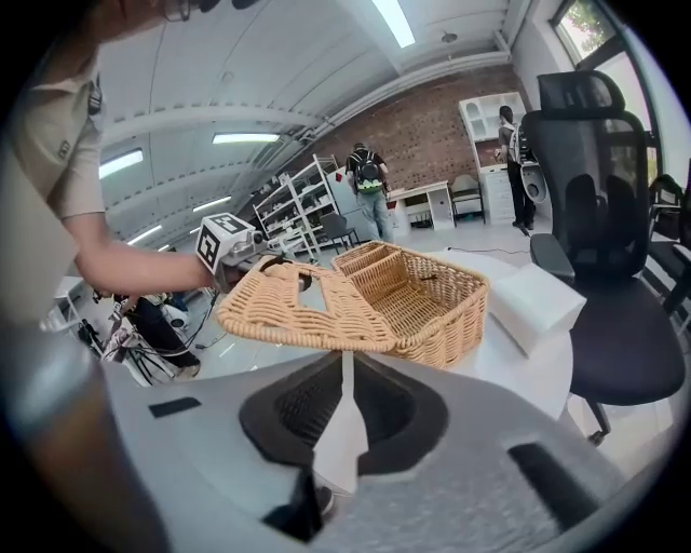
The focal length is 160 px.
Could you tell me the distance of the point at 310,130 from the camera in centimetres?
271.7

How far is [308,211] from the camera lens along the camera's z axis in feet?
11.92

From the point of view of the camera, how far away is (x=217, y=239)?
0.19 m

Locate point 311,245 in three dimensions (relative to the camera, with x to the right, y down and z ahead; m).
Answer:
(-0.992, -0.688, 4.319)

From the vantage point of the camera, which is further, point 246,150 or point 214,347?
point 246,150

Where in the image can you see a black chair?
(588, 162)

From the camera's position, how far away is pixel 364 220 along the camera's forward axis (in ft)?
10.07

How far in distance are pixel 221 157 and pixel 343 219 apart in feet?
9.95

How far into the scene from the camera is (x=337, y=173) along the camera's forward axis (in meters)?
2.80

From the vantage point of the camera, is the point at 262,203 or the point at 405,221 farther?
the point at 262,203

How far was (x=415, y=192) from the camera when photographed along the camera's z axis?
2.41 metres

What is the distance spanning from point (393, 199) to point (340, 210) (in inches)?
42.86

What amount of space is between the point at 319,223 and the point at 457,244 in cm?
305.8

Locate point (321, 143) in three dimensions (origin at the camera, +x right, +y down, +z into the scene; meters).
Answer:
(-0.615, -2.914, 3.137)

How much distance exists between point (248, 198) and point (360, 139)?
171.95 inches

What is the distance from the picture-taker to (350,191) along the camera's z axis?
2.88 meters

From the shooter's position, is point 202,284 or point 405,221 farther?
point 405,221

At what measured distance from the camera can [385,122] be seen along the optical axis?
2346 mm
